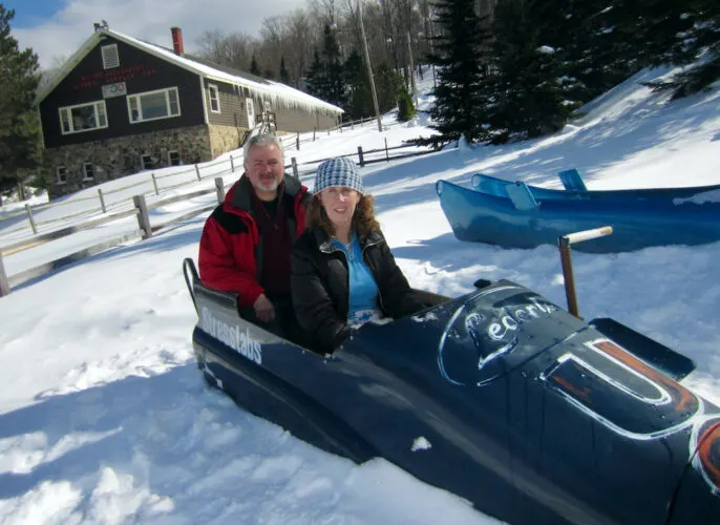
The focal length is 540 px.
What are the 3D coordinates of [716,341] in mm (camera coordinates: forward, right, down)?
(3211, 2124, 472)

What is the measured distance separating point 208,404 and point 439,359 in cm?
182

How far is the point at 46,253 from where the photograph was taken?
13.3 meters

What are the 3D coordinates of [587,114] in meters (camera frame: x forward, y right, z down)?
(14.19, 5.98, -3.88)

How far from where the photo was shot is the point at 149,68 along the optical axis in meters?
25.1

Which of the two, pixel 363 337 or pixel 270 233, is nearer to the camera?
pixel 363 337

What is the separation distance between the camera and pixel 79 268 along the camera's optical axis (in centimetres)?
864

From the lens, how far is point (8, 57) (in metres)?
33.9

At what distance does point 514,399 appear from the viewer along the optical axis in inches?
72.7

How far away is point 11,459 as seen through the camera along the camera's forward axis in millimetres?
2953

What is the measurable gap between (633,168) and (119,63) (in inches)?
963

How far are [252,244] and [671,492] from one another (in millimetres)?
2641

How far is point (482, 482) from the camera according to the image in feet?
6.17

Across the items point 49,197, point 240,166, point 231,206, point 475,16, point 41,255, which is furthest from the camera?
point 49,197

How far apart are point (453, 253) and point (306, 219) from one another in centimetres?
340

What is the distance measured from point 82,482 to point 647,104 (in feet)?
44.4

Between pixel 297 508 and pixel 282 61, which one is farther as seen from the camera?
pixel 282 61

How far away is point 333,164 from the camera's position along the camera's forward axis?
2795 millimetres

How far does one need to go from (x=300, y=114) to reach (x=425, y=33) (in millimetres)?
29680

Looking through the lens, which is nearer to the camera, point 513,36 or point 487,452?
point 487,452

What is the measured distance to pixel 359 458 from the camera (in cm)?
229

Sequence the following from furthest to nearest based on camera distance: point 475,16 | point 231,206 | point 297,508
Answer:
point 475,16 > point 231,206 > point 297,508

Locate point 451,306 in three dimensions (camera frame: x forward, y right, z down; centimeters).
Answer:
(222, 38, 18)
